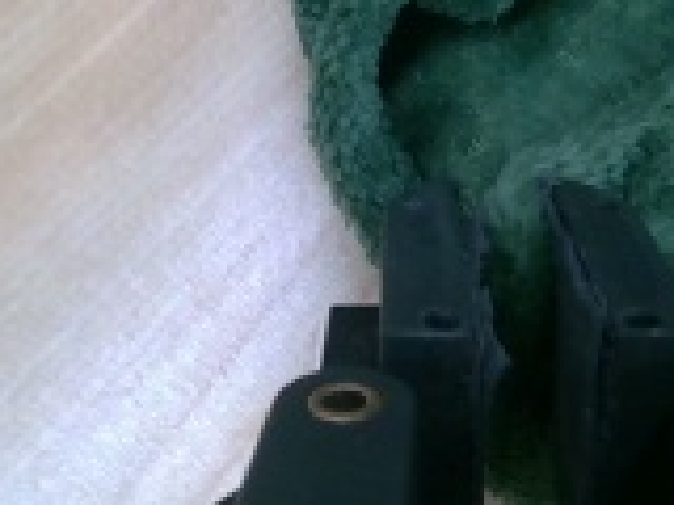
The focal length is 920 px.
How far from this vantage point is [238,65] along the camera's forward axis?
0.529ft

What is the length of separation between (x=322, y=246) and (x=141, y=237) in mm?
30

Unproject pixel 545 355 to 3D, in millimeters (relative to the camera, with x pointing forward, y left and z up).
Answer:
(91, -21, -10)

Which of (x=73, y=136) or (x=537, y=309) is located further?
(x=73, y=136)

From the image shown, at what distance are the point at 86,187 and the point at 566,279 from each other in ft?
0.325

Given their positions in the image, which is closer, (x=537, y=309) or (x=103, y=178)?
(x=537, y=309)

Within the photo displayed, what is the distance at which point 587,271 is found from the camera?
79 millimetres

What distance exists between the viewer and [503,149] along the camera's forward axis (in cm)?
9.6

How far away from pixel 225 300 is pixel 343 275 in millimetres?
20

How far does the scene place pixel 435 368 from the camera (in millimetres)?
76

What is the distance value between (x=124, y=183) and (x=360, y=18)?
0.076 meters

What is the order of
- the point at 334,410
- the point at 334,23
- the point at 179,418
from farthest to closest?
the point at 179,418, the point at 334,23, the point at 334,410

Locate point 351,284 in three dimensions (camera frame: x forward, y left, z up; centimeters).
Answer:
(15.5, -0.3, -0.5)

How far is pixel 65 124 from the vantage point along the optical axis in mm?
160

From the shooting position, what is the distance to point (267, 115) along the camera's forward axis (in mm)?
160

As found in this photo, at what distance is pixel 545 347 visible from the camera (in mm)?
91

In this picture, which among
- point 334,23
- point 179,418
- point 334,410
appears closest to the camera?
point 334,410

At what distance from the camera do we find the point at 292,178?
6.22 inches

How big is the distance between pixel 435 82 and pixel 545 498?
1.80 inches

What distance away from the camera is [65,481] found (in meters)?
0.150

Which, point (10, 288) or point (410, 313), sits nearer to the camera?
point (410, 313)

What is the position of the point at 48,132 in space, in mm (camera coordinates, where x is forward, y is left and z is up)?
(159, 49, 21)
